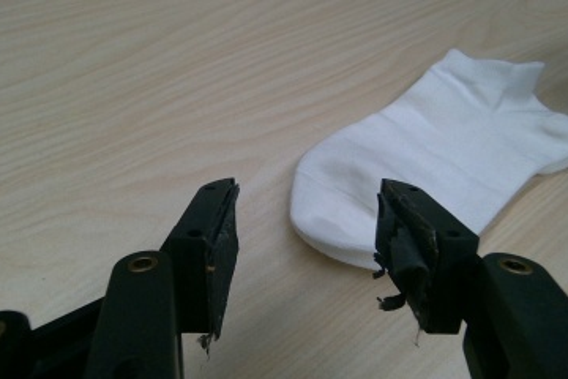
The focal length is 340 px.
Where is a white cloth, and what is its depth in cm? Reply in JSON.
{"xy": [461, 139], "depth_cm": 19.6}
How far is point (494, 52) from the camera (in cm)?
25.5
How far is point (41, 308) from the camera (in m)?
0.126
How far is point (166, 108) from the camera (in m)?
0.189
